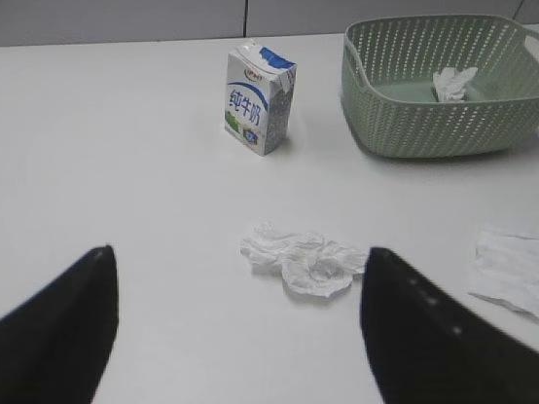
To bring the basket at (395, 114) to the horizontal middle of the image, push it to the left.
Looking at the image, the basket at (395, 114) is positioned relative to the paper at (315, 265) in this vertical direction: up.
